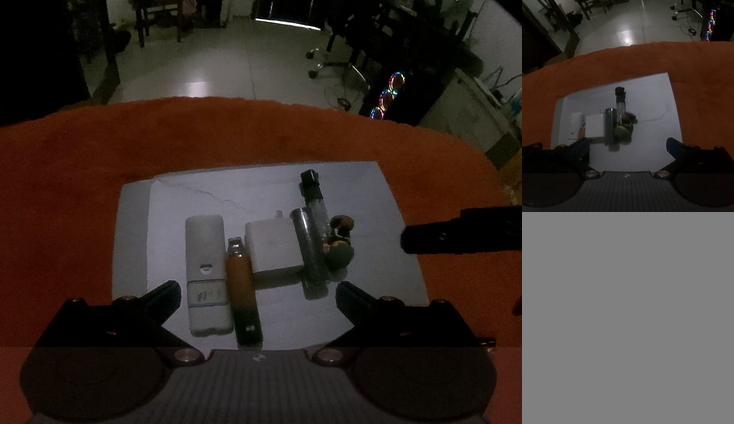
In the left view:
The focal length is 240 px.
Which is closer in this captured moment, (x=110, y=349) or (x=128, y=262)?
(x=110, y=349)

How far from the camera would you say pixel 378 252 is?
29.2 cm

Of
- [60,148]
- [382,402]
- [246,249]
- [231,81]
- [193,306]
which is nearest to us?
[382,402]

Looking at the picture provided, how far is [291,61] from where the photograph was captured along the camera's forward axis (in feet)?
4.765

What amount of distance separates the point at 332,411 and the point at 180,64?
5.690 ft

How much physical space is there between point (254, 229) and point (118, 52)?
2.117 m

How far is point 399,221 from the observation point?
0.313 m

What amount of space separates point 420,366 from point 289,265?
0.206m

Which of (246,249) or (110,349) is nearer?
(110,349)

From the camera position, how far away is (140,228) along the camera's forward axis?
27.4 centimetres

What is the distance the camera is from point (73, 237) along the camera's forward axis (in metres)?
0.253

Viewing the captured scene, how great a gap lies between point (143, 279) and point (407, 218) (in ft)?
1.324

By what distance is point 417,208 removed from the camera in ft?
1.215

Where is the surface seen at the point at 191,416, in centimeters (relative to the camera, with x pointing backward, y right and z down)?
(-3.6, -1.4, 3.9)

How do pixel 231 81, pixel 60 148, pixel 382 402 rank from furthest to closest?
pixel 231 81 → pixel 60 148 → pixel 382 402

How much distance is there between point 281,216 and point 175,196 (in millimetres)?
137

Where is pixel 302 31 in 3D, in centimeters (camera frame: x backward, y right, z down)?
(-188.7, 44.0, -200.0)

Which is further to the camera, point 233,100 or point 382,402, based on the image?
point 233,100

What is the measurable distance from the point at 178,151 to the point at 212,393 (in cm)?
34.3

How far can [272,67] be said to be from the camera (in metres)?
1.365

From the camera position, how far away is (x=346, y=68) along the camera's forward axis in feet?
4.764

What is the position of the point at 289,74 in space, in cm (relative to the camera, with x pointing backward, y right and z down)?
(-133.6, 19.0, -96.2)

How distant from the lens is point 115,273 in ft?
0.806
